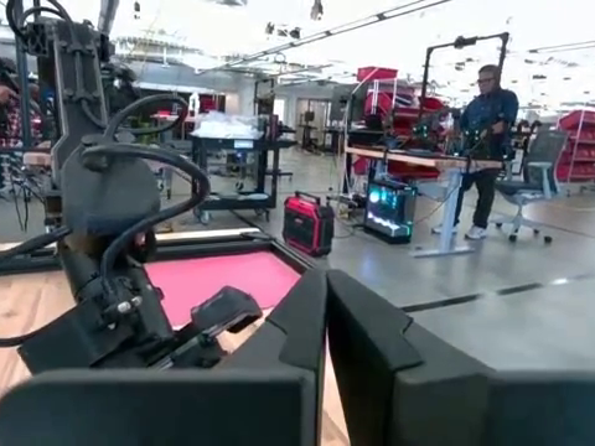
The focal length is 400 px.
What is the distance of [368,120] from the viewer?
158.61 inches

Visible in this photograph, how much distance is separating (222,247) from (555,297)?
111.85 inches

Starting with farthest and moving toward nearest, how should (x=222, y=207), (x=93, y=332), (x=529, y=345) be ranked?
(x=222, y=207), (x=529, y=345), (x=93, y=332)

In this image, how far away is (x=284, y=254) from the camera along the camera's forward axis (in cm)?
79.1

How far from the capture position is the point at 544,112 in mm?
5091

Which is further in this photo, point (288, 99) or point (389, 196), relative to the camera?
point (288, 99)

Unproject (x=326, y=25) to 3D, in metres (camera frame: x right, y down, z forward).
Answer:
(0.347, -2.372, 4.809)

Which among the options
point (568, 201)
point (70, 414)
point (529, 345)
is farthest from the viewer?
point (568, 201)

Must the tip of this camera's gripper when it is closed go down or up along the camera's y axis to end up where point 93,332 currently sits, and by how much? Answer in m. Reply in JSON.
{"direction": "down", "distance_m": 0.051}

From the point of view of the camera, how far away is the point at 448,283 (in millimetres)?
2960

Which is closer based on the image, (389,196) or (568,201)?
(389,196)

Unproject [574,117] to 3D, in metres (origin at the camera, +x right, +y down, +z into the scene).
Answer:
(3.369, -1.289, 4.920)

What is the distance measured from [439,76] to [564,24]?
1508 mm

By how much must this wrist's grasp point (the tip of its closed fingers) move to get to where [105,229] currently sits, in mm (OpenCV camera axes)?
(-134, -14, 151)

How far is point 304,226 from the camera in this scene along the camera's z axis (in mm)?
3437

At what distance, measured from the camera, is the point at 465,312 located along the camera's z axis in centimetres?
251.4

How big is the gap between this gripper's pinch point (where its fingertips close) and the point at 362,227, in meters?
4.20

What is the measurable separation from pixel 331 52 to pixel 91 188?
202.28 inches

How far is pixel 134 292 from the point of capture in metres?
0.28

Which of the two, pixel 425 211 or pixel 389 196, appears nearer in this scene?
pixel 389 196

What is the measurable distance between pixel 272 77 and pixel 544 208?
3861mm

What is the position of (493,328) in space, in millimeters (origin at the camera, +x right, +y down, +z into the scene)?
(1138, 615, 2344)

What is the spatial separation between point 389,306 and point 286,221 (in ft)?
11.48

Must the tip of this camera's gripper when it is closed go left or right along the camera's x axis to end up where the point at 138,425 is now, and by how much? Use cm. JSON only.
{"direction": "left", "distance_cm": 2.2}

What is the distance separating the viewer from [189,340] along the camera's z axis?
29.0 centimetres

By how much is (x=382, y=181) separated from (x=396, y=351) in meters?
3.95

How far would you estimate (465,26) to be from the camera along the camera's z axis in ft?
15.53
